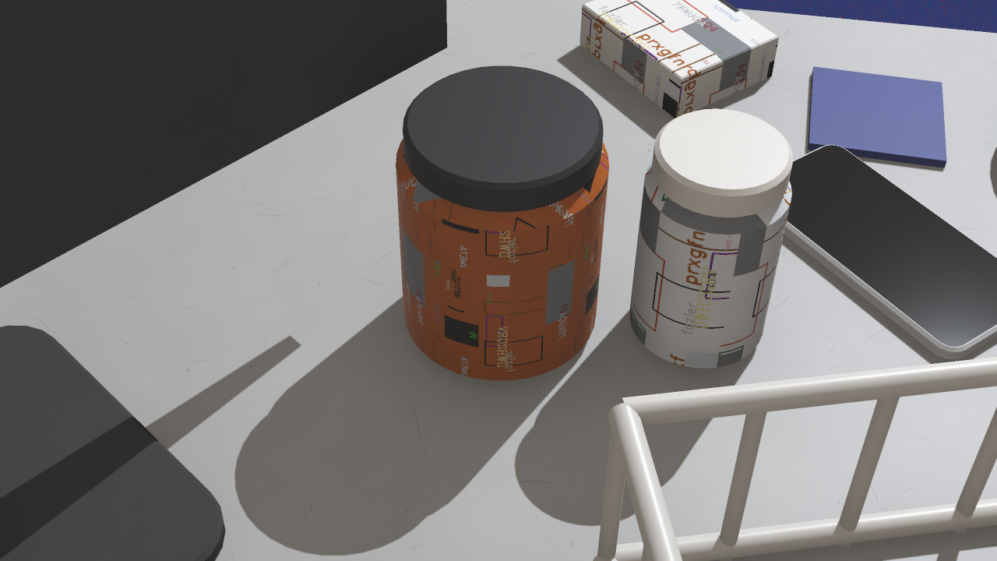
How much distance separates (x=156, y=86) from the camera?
48.7 cm

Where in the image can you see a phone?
[893, 252]

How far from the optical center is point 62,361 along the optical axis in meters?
0.59

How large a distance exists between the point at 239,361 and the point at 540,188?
173mm

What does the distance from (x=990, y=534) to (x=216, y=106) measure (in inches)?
13.79

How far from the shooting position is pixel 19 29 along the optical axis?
17.11 inches

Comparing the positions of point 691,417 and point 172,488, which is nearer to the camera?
point 691,417

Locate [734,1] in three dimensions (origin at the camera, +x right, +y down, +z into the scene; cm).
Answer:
(41.9, -49.5, 239.1)

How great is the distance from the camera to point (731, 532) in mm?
518

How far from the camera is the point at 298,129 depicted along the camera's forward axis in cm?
72.7

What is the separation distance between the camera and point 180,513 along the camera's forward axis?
534 millimetres

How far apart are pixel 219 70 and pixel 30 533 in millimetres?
195

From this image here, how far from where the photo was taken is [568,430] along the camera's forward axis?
1.901 ft

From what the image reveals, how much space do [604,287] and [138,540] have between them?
245 mm

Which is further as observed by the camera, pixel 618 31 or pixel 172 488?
pixel 618 31

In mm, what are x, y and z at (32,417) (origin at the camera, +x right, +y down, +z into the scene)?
(-196, 58, 568)

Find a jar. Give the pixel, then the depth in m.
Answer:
(709, 237), 0.544 m

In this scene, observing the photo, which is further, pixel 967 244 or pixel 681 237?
pixel 967 244

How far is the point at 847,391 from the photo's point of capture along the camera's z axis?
467 mm
